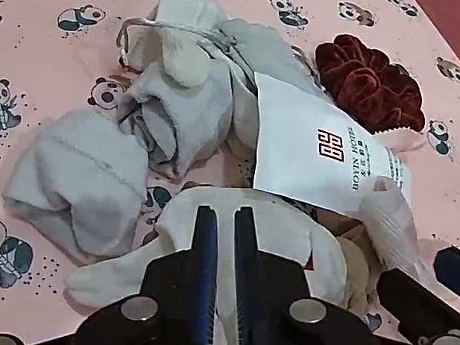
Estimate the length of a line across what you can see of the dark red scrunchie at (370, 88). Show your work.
Real size ~ 8.9 cm
Opposite edges: (319, 45), (422, 129)
Size in pixels = sqrt((422 - 319)**2 + (129 - 45)**2) = 133 px
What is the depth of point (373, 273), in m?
0.19
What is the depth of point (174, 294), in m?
0.09
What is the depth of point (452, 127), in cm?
32.3
